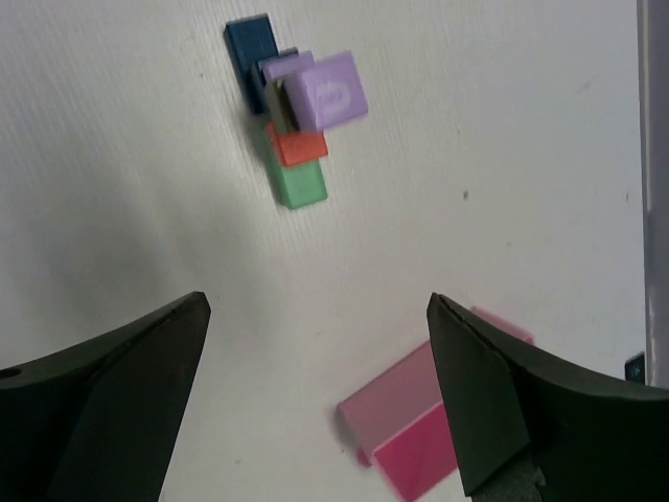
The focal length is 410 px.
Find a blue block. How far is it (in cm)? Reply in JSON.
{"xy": [249, 37], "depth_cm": 27.2}
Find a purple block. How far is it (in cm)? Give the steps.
Position in the image: (326, 94)
Edges: (291, 106), (360, 81)
Apparent span = √((360 - 291)² + (106 - 81)²) = 73 px
Physical span ≈ 3.7 cm
Distance = focal length × physical span / apparent span = 410 × 3.7 / 73 = 20.8 cm
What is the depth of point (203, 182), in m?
0.30
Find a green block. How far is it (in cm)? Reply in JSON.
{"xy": [300, 185], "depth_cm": 29.0}
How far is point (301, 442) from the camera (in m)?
0.38
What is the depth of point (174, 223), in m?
0.30
